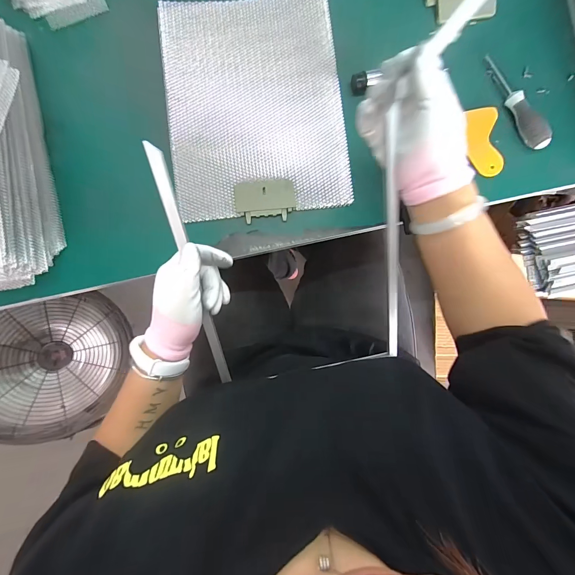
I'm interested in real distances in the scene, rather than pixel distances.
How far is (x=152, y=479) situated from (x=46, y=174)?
1.458 ft

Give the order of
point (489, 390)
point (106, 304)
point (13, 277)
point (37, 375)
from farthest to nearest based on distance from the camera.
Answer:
point (106, 304)
point (37, 375)
point (13, 277)
point (489, 390)

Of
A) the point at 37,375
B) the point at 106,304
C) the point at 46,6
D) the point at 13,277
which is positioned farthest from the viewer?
the point at 106,304

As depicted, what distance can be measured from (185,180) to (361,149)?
0.251 m

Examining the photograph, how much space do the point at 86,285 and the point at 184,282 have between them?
0.757ft

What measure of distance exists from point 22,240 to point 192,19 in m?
0.394

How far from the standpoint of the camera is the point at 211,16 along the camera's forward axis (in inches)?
18.06

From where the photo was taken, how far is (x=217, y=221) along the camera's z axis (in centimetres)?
44.4

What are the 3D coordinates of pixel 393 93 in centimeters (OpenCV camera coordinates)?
(10.7, -19.6, 31.0)

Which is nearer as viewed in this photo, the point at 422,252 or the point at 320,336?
the point at 422,252

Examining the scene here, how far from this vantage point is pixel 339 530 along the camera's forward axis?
209 millimetres

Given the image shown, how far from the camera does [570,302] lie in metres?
1.019

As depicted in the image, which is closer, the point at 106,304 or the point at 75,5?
the point at 75,5

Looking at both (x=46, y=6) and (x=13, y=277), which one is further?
(x=46, y=6)

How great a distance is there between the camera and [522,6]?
458 millimetres

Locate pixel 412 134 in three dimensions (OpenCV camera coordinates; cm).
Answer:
(12.6, -15.3, 30.9)

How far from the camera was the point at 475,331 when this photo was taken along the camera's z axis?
0.344 m

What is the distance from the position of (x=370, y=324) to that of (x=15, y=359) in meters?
0.932

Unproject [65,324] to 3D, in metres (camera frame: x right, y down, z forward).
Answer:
(-0.648, 0.109, 0.898)

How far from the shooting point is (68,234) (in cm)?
44.8

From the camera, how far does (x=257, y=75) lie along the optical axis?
45.5 cm

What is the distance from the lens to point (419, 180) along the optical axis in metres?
0.320

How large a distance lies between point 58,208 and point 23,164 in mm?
67
